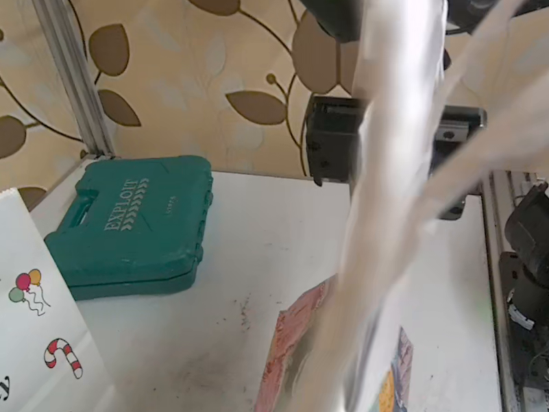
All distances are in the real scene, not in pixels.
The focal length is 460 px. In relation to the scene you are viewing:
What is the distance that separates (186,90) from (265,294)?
1.411ft

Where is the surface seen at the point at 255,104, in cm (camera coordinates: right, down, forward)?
(-2.6, -16.2, 83.7)

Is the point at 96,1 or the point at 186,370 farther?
the point at 96,1

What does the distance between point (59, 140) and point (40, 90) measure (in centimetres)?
8.2

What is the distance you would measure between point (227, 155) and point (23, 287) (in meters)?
0.61

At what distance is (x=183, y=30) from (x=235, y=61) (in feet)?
0.30

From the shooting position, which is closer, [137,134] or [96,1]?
[96,1]

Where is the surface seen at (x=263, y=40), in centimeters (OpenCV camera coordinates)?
(-1.1, -24.4, 77.4)

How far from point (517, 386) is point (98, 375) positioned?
0.41m

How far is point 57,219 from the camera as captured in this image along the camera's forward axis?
761 mm

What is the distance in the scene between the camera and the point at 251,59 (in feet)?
2.62

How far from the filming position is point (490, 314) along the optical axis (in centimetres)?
51.8

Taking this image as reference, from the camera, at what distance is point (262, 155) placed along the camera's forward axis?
34.95 inches

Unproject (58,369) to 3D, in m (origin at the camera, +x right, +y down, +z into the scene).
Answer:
(-0.158, 0.116, 0.356)

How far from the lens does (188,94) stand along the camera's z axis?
0.87 meters

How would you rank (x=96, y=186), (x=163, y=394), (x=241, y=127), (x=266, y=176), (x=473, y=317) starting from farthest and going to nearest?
(x=241, y=127) > (x=266, y=176) > (x=96, y=186) > (x=473, y=317) > (x=163, y=394)

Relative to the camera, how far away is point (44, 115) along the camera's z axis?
0.85 m

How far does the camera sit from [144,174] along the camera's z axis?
727 millimetres

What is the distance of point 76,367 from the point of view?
1.220 feet

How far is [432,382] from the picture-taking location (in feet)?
1.50

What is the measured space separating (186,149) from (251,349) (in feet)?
1.65

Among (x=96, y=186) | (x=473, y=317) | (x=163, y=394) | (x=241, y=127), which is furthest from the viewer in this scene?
(x=241, y=127)
